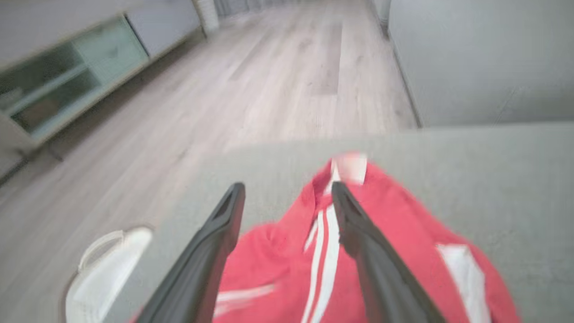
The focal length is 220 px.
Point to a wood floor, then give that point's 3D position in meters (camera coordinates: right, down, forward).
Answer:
(291, 80), at (0.025, -0.515, 1.246)

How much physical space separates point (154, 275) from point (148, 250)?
0.038 metres

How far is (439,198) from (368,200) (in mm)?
64

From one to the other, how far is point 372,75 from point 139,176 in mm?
1193

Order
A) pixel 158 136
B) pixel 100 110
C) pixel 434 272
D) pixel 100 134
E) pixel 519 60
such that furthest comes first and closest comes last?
1. pixel 100 110
2. pixel 100 134
3. pixel 158 136
4. pixel 519 60
5. pixel 434 272

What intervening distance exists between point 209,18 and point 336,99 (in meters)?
2.335

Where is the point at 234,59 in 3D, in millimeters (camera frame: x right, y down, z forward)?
(-414, -884, 1717)

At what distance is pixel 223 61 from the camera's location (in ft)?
5.732

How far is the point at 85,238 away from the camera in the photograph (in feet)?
2.466

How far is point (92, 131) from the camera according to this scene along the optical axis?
54.02 inches

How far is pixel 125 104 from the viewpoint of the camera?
1559mm

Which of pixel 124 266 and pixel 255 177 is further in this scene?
pixel 124 266

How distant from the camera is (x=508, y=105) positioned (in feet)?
1.122

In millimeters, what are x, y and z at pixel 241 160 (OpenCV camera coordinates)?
(-57, -14, 274)

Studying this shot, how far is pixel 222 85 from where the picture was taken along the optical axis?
1.409 metres

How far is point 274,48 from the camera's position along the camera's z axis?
66.30 inches

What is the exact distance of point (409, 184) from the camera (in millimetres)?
194

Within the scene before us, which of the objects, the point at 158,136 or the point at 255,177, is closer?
the point at 255,177
